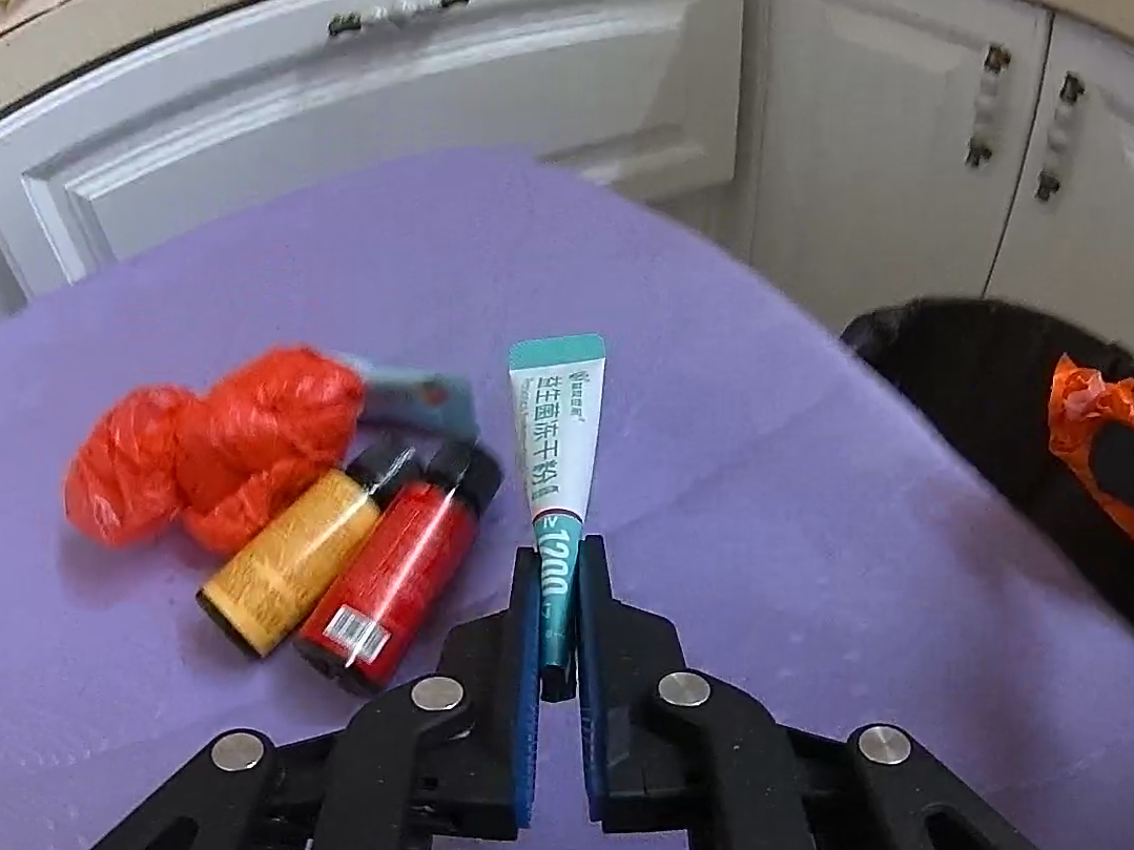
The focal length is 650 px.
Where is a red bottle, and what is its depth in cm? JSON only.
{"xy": [358, 631], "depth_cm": 13.1}
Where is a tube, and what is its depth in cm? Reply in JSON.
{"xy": [557, 376], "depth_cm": 14.7}
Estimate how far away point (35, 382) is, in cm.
24.0
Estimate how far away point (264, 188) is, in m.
0.493
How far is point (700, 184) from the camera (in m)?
0.744
